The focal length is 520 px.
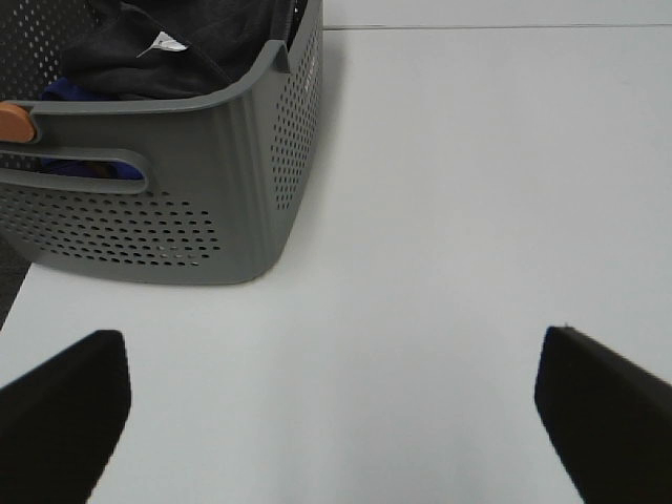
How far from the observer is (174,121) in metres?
0.284

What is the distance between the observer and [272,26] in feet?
1.455

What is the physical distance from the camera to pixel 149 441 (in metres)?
0.348

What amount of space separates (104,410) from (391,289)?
0.329 m

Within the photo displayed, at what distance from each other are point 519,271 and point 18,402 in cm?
40.4

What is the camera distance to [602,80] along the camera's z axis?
60.8 cm

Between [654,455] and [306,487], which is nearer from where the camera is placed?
[654,455]

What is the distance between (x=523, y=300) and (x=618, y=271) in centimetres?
8.9

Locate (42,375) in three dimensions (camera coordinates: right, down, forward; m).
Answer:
(-0.052, 0.026, 0.093)

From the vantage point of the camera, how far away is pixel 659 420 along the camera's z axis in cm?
8.2

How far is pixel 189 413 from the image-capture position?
0.360 meters

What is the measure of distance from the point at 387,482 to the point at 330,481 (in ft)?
0.119

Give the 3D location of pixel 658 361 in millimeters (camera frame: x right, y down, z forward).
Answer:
(235, 96, 379)

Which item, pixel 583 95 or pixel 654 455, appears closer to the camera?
pixel 654 455

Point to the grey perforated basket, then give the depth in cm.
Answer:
(210, 180), 32.3 cm

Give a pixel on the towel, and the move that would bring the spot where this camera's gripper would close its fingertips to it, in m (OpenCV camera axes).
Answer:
[158,53], offset (-0.142, -0.174, 0.301)

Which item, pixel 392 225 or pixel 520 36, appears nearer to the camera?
pixel 392 225

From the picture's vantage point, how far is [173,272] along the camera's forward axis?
0.409 meters

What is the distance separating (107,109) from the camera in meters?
0.276
